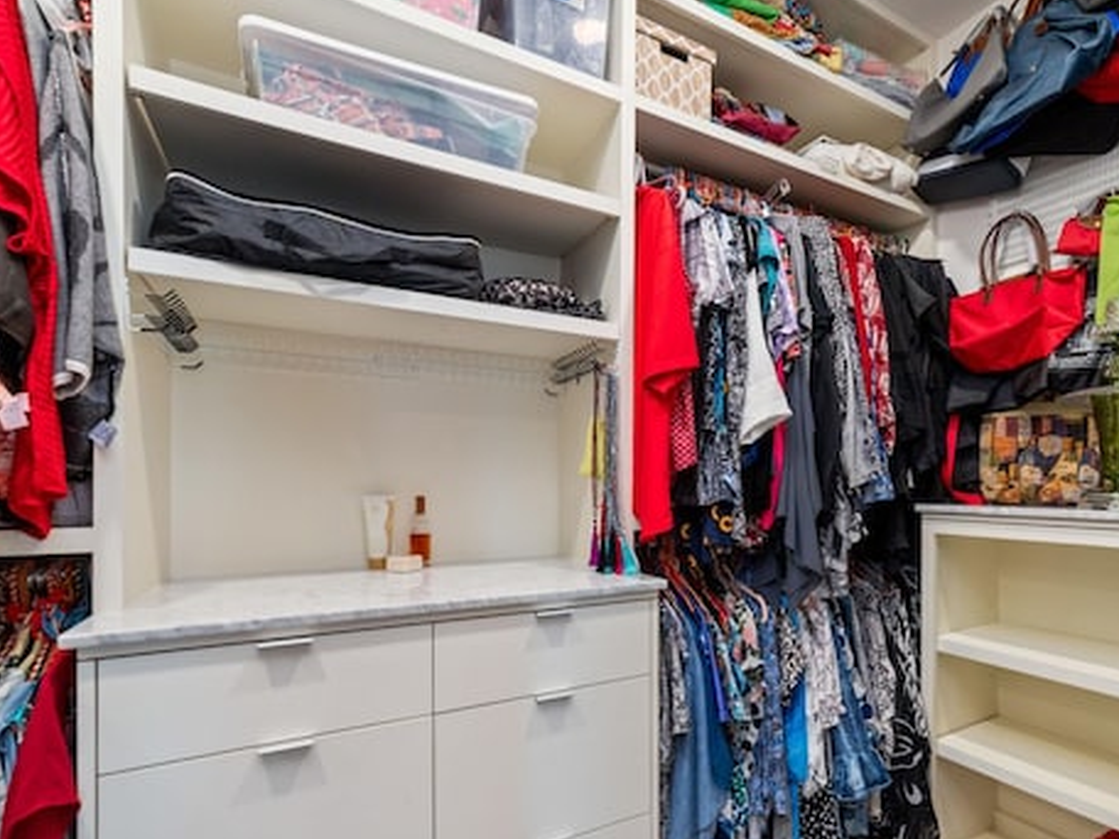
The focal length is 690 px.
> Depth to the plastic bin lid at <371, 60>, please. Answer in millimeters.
About 957 millimeters
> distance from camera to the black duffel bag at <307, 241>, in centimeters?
About 91 centimeters
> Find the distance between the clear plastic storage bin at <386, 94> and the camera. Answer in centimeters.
About 100 centimeters
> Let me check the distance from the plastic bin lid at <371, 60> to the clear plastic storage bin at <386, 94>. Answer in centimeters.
About 5 centimeters
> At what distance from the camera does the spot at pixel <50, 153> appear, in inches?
About 32 inches
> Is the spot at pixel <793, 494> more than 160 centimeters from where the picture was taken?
No
